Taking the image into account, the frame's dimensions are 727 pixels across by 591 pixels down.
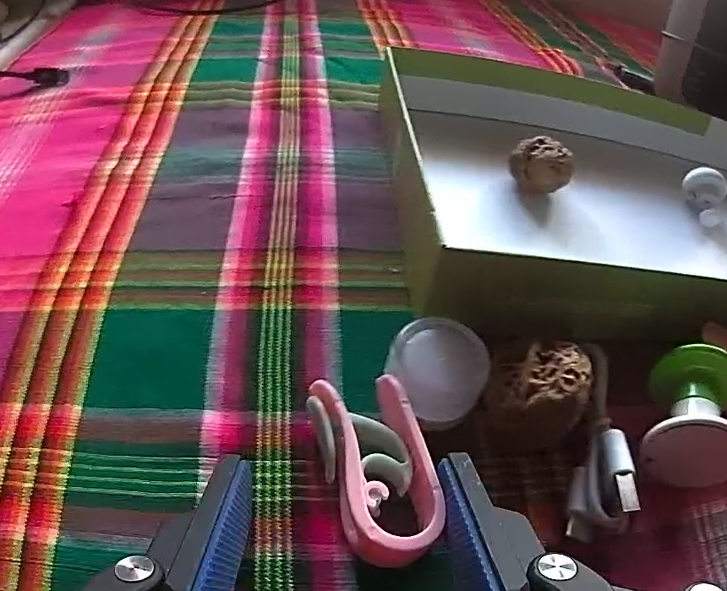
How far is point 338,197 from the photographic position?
0.201 meters

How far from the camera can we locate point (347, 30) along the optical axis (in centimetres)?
33.5

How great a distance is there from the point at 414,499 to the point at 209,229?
0.119m

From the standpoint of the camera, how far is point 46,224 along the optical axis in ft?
0.579

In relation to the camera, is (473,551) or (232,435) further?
(232,435)

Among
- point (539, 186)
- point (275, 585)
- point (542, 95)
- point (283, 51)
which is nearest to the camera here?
point (275, 585)

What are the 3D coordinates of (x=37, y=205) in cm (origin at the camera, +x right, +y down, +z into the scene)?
(-13.4, -4.0, 18.4)

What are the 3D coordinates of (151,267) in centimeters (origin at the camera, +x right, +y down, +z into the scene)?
(-7.2, -1.0, 16.7)

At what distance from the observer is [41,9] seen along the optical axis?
0.376 m

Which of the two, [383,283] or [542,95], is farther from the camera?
[542,95]

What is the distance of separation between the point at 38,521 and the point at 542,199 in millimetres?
219

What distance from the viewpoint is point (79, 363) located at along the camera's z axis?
13.9 cm

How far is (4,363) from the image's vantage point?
0.135 m

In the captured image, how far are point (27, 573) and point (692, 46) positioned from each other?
0.443 metres

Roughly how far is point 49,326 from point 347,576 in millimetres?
119

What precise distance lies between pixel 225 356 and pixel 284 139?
119 millimetres

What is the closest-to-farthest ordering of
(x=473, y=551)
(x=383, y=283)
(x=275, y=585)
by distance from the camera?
1. (x=473, y=551)
2. (x=275, y=585)
3. (x=383, y=283)

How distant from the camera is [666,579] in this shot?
0.369 ft

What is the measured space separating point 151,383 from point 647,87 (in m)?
0.410

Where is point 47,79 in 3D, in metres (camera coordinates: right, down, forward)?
(-0.187, -0.134, 0.252)

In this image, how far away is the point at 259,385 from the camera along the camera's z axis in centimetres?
14.2

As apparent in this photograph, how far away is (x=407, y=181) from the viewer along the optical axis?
181 millimetres

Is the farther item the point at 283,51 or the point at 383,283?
the point at 283,51
